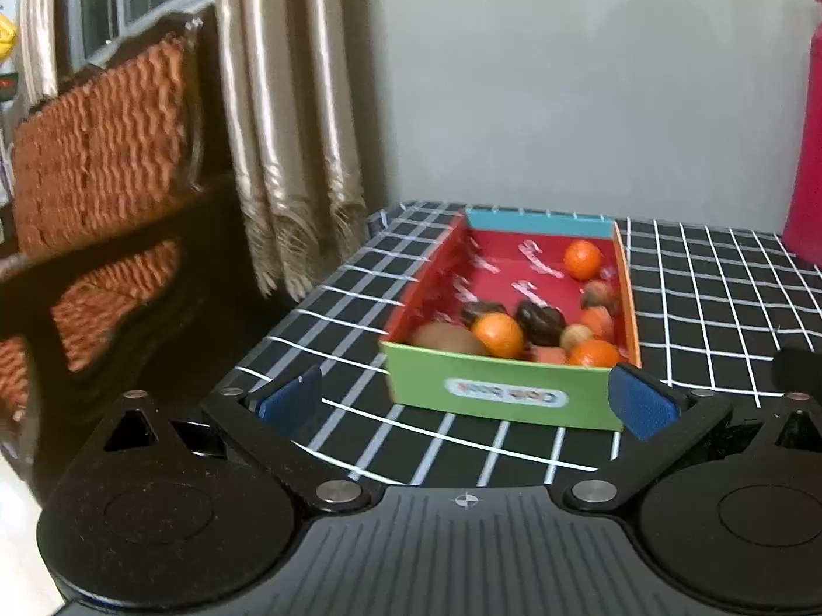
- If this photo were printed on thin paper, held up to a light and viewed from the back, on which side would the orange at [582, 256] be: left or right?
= left
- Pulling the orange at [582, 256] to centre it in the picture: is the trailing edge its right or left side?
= right
